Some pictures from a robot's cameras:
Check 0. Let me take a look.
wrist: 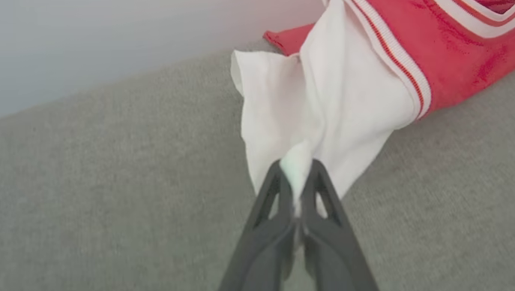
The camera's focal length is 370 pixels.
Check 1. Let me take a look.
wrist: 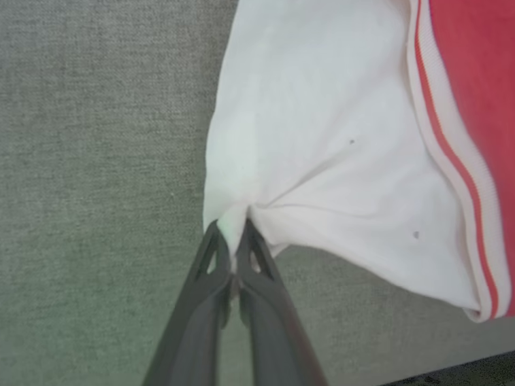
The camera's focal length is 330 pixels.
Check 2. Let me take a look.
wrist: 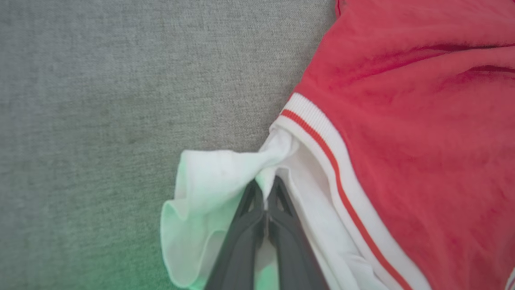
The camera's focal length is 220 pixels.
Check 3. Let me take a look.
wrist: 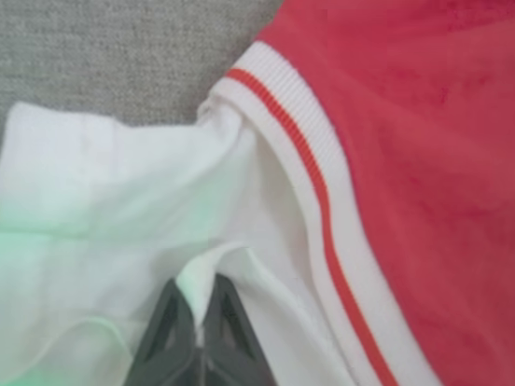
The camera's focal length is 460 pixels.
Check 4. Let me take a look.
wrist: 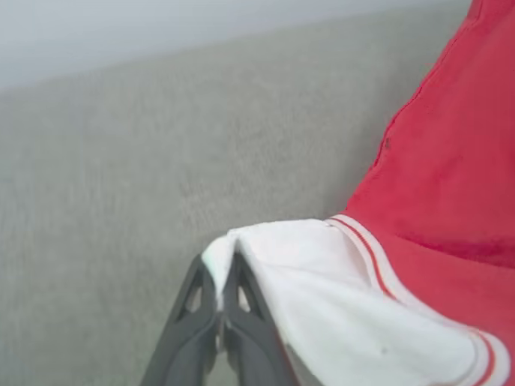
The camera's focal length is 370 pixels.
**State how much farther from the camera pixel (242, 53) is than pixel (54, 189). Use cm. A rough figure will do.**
6

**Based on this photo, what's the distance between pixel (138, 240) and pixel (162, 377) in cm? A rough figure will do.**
17

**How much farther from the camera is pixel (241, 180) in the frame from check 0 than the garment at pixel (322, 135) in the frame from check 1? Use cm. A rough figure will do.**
8

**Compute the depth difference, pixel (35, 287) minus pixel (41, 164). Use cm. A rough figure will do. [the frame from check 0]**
-3

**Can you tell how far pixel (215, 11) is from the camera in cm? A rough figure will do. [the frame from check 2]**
11

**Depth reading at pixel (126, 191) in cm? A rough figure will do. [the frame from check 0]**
21

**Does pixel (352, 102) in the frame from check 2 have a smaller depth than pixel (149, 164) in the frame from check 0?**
Yes.

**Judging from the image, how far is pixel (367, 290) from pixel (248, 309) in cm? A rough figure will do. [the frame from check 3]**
3

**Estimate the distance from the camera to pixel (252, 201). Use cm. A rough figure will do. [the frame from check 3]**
10

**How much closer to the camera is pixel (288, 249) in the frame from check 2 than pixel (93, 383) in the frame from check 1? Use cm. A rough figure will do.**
5

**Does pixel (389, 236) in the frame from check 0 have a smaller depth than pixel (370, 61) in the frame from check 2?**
No.

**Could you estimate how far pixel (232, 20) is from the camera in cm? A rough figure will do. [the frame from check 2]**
11

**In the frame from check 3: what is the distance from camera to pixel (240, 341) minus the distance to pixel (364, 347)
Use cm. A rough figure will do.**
-2

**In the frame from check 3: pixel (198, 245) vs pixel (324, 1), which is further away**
pixel (324, 1)

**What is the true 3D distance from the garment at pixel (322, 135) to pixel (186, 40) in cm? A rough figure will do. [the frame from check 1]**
6

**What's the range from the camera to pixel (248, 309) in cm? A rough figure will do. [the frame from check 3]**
9

